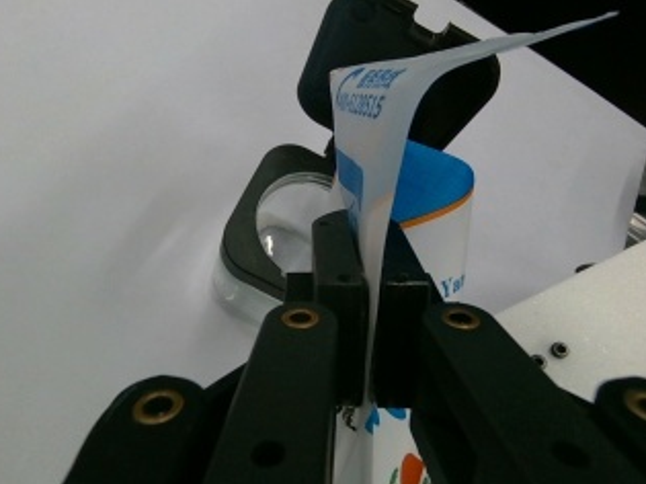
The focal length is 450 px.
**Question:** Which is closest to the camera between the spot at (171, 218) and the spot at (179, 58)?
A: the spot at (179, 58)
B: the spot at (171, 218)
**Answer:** B

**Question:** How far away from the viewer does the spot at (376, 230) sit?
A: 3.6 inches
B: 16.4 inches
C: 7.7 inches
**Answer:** A

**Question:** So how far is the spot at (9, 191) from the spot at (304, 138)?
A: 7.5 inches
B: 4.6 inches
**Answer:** A

